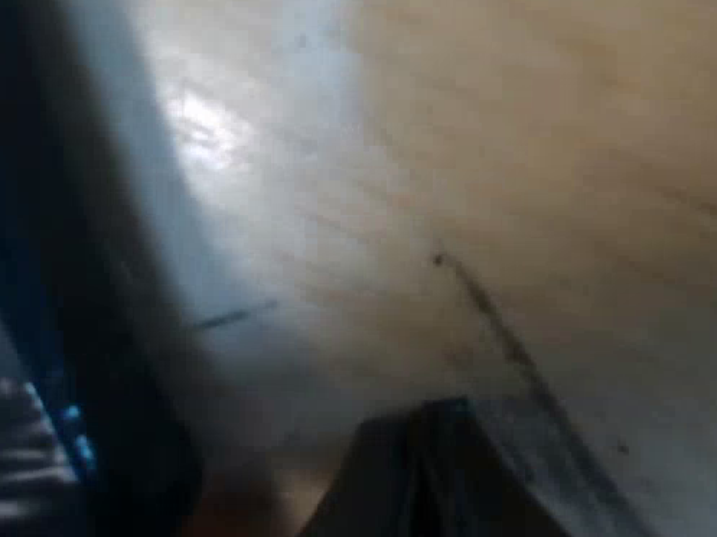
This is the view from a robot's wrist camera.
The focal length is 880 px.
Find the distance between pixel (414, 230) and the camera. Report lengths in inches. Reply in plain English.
The camera is separated from pixel (414, 230) by 4.1 inches.
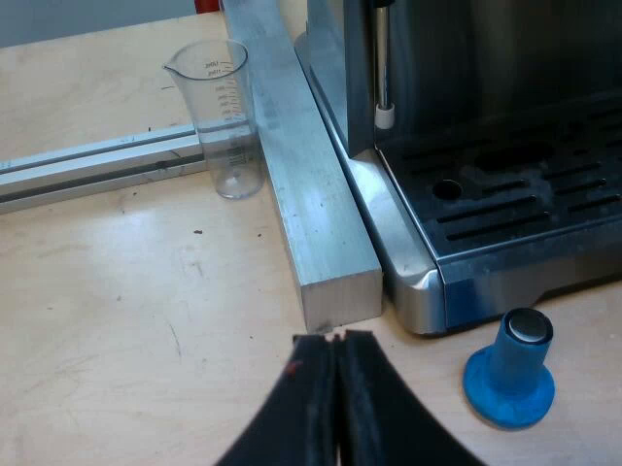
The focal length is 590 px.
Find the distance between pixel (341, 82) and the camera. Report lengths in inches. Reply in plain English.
The camera is separated from pixel (341, 82) by 15.8 inches.
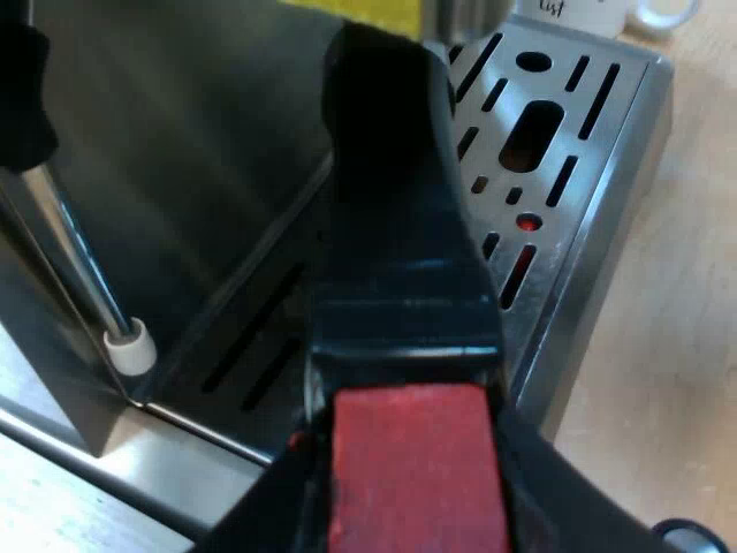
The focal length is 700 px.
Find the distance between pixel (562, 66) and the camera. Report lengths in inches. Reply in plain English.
The camera is separated from pixel (562, 66) by 14.1 inches.
